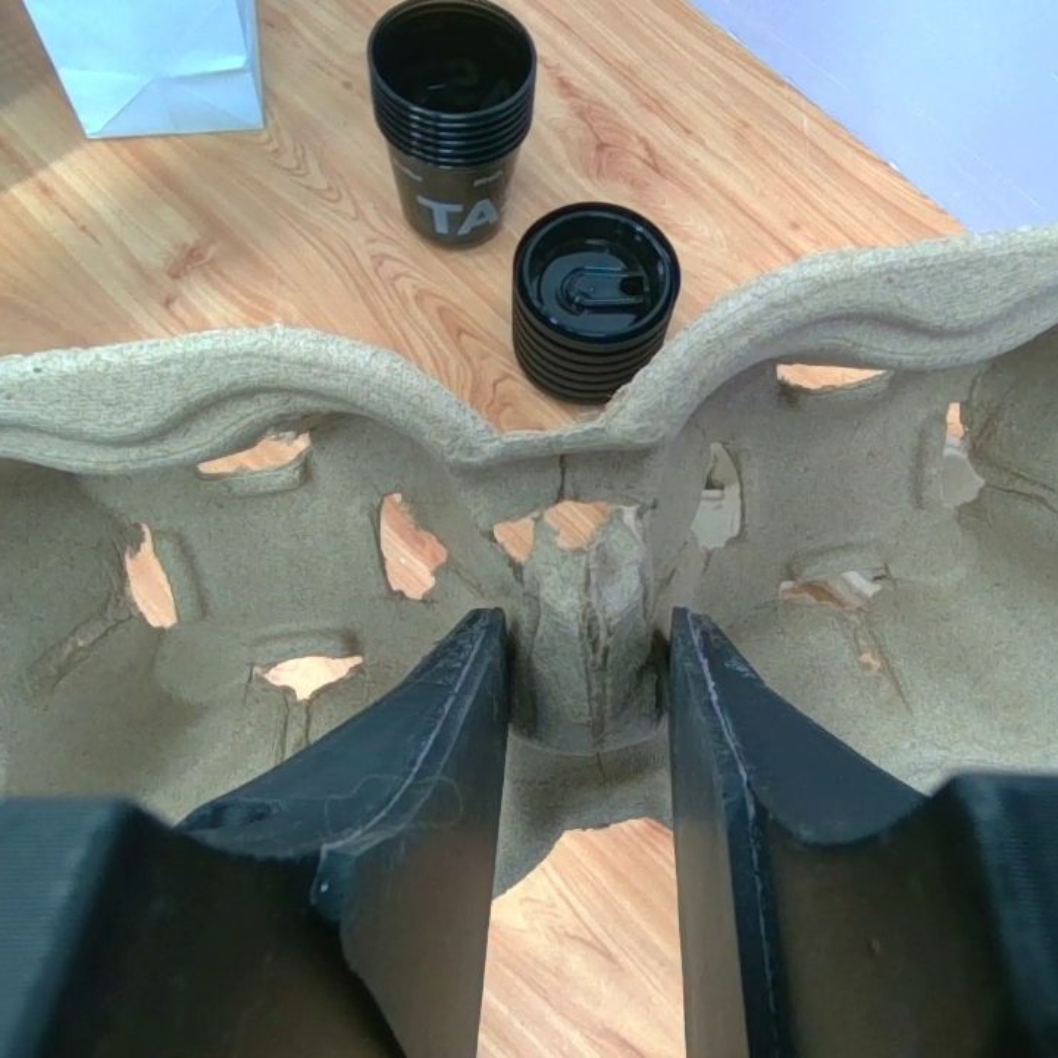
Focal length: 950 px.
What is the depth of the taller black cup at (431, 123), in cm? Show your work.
Real size ≈ 8.0 cm
Edge pixels: (378, 123), (529, 123)
Apparent size = 529 - 378 = 151 px
Distance = focal length × real size / apparent size = 950 × 8.0 / 151 = 50.3 cm
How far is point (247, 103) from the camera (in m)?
0.607
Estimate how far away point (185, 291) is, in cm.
57.3
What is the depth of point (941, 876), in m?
0.036
